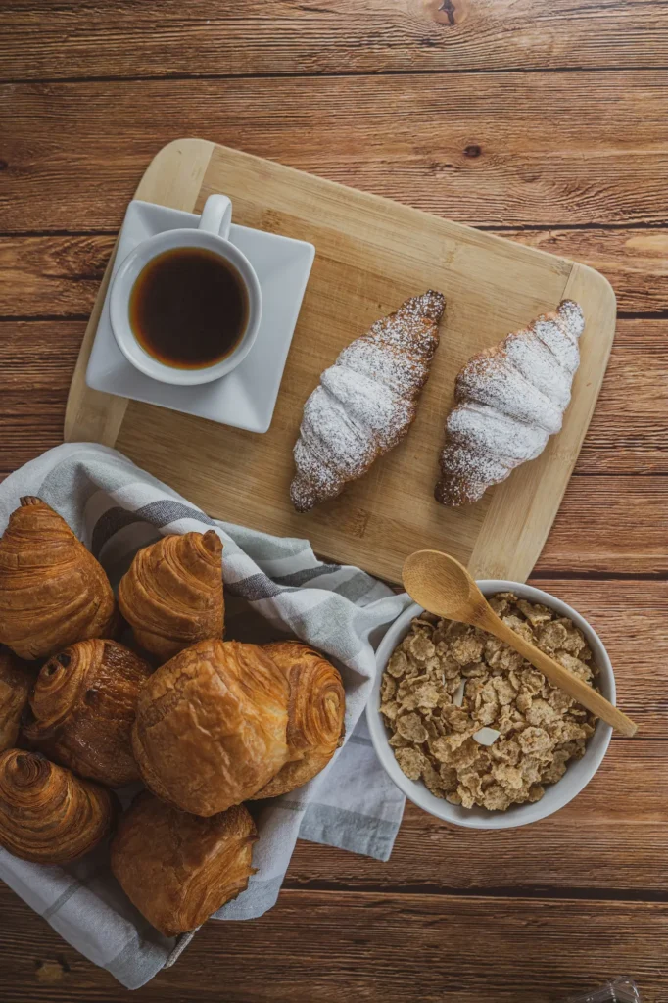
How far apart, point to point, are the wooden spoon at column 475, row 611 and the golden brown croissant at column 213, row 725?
18.1 cm.

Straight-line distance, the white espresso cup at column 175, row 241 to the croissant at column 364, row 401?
14.9 cm.

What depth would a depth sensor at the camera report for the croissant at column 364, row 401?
65.7 cm.

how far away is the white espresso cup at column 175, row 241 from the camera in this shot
64.1 cm.

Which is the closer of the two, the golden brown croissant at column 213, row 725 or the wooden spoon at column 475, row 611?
The golden brown croissant.

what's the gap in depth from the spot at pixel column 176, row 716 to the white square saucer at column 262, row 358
13.2 cm.

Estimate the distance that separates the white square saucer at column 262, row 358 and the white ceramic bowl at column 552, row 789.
32.3 cm.

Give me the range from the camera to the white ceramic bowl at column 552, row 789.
65.3 cm.

